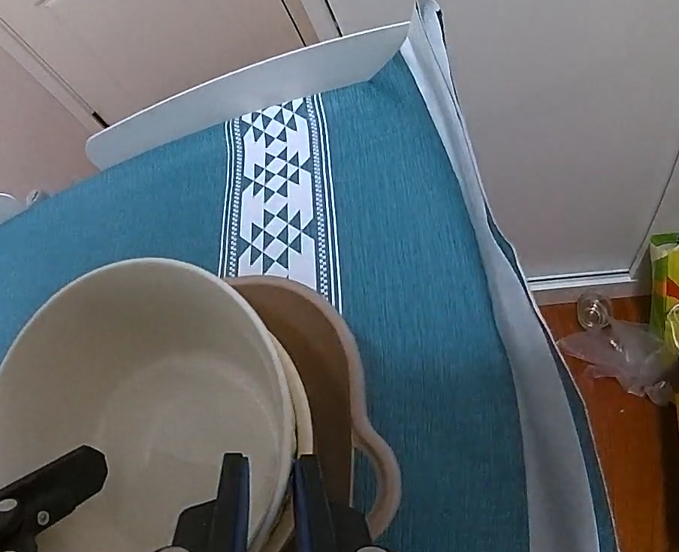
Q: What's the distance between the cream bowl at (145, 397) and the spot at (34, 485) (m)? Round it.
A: My estimate is 0.05 m.
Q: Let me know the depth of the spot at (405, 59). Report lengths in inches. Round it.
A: The camera is 10 in from the spot at (405, 59).
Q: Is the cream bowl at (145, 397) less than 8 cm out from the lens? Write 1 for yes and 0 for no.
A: 0
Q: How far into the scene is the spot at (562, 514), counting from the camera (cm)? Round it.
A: Its depth is about 13 cm.
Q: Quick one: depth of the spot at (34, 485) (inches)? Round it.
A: Its depth is about 4 in.
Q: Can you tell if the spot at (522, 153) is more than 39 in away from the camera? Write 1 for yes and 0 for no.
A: 0
